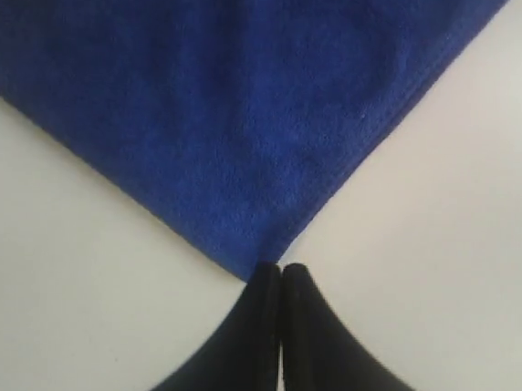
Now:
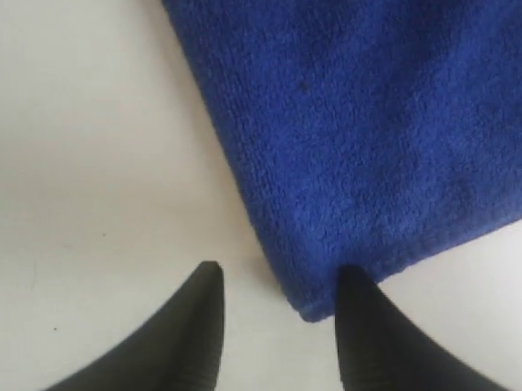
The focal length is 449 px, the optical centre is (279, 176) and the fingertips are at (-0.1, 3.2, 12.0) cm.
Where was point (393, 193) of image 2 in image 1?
[270, 186]
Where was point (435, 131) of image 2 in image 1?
[272, 139]
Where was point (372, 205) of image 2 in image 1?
[262, 199]
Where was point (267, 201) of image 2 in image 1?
[193, 229]
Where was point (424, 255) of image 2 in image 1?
[313, 212]
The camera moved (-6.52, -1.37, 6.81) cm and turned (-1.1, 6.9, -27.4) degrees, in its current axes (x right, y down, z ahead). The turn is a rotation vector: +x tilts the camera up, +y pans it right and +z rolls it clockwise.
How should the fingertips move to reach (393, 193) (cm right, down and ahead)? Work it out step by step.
Same point in image 1: (270, 186)
Lens distortion: small
With the camera's turn undone = (270, 186) rotated by (1.1, -6.9, 27.4) degrees = (216, 160)
Shift in x = 216 - 393 = -177 px
Pixels from centre = 216 - 279 = -63 px
Depth = (focal length · move right - pixels from centre · move ahead) / shift = (449 · (-6.52) - (-63) · 6.81) / (-177) = (-2927.48 - (-429.03)) / (-177) = -2498.45 / (-177) = 14.1 cm
Right of the camera = (x - centre x) · depth / focal length = (393 - 279) · 14.1 / 449 = 3.6 cm
Down from the camera = (y - centre y) · depth / focal length = (193 - 176) · 14.1 / 449 = 0.5 cm
Offset = (right, down, depth) - fingertips = (3.6, 0.5, 14.1) - (-0.1, 3.2, 12.0) = (3.7, -2.7, 2.1) cm
Is that point where the fingertips would close? no
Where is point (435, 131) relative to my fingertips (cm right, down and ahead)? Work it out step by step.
Same point in image 1: (272, 139)
Lens distortion: small
With the camera's turn undone = (272, 139) rotated by (1.1, -6.9, 27.4) degrees = (240, 119)
Shift in x = 240 - 435 = -195 px
Pixels from centre = 240 - 279 = -39 px
Depth = (focal length · move right - pixels from centre · move ahead) / shift = (449 · (-6.52) - (-39) · 6.81) / (-195) = (-2927.48 - (-265.59)) / (-195) = -2661.89 / (-195) = 13.7 cm
Right of the camera = (x - centre x) · depth / focal length = (435 - 279) · 13.7 / 449 = 4.8 cm
Down from the camera = (y - centre y) · depth / focal length = (131 - 176) · 13.7 / 449 = -1.4 cm
Offset = (right, down, depth) - fingertips = (4.8, -1.4, 13.7) - (-0.1, 3.2, 12.0) = (4.9, -4.6, 1.7) cm
Is that point where the fingertips would close? no
